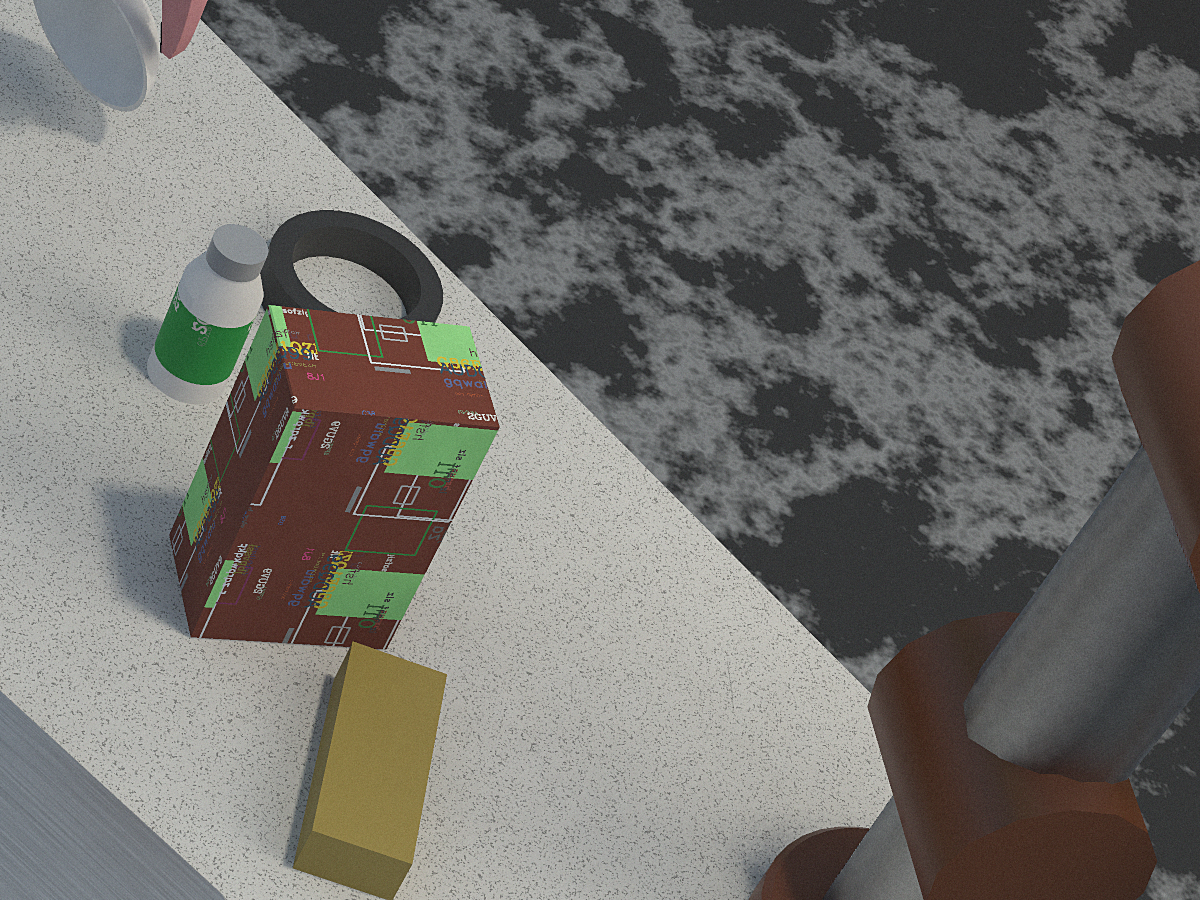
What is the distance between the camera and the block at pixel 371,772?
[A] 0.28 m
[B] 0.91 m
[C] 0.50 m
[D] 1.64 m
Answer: D
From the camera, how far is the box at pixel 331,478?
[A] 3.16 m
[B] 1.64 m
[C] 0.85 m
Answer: B
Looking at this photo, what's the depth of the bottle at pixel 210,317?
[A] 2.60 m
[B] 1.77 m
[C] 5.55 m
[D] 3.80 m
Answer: B
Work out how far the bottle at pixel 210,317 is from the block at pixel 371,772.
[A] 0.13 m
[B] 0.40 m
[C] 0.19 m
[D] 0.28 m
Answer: D
